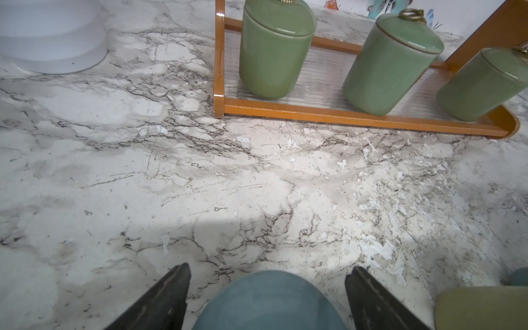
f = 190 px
Input: How far should the hand move laterally to line up with the green canister near (279, 24)?
Output: Right by 1.1 centimetres.
Input: Gripper needs to face the yellow-green canister near (466, 103). What's the shift across and up/down?
Output: Right by 29.7 centimetres and up by 4.4 centimetres.
Input: Give the along-axis distance from the fingertip plane to the green canister near (279, 24).
Output: Roughly 13.9 centimetres.
Input: I'm the arm. In my wrist camera, how far is the green canister near (279, 24) above or below where I'm pointing?
Output: Up by 12.0 centimetres.
